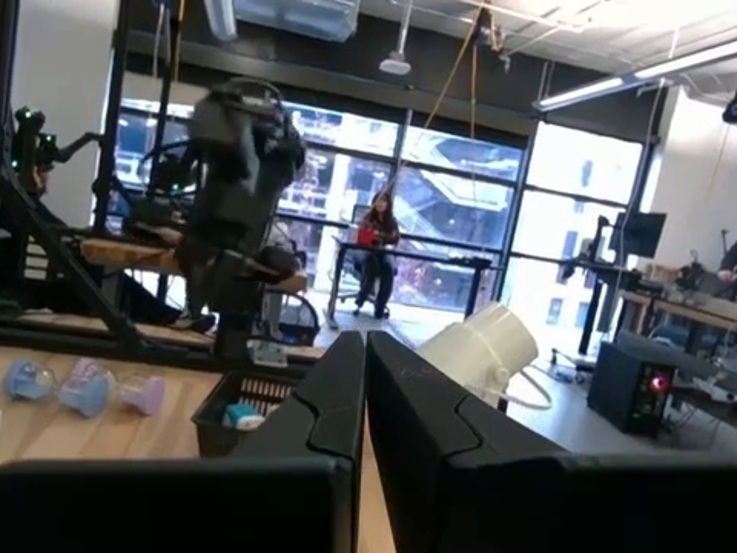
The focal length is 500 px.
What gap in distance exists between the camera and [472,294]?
184.74 inches

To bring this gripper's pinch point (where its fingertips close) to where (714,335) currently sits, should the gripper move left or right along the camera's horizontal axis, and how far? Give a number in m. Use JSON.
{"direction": "right", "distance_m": 2.139}

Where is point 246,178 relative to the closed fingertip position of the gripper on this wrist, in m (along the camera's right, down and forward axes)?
(-0.132, -0.121, 0.411)

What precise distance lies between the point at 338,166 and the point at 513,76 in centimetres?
178.7

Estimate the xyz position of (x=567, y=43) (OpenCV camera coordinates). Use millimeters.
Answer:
(1644, -1936, 4236)

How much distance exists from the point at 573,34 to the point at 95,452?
4.612m

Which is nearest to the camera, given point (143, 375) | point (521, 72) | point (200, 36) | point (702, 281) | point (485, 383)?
point (485, 383)

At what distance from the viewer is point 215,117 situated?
488 millimetres

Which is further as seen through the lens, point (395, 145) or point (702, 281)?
point (395, 145)

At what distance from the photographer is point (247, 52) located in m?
4.158

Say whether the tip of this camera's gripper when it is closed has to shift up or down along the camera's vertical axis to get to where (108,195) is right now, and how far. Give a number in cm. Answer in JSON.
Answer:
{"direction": "up", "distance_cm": 35.5}

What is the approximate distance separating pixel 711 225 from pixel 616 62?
5.772 feet

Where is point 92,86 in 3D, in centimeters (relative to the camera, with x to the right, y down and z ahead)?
(-173.3, -119.3, 295.3)

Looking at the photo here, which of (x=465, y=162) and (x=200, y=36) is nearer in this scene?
(x=200, y=36)

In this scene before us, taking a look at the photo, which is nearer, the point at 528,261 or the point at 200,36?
the point at 200,36

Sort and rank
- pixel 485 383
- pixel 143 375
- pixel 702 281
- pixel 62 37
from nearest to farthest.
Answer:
pixel 485 383, pixel 143 375, pixel 62 37, pixel 702 281

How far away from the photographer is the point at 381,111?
4.445m

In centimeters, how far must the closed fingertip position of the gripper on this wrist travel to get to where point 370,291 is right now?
428.5

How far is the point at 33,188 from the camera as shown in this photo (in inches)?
65.75

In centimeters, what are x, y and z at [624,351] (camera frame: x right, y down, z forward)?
(159.4, 46.7, 325.4)

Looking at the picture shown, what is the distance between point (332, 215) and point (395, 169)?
709mm

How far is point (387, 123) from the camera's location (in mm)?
4468

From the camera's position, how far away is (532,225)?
483.1 cm

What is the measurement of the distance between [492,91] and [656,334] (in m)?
2.458

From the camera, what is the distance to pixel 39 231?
630mm

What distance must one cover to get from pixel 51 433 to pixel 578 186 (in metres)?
5.058

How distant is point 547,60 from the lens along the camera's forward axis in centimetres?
461.2
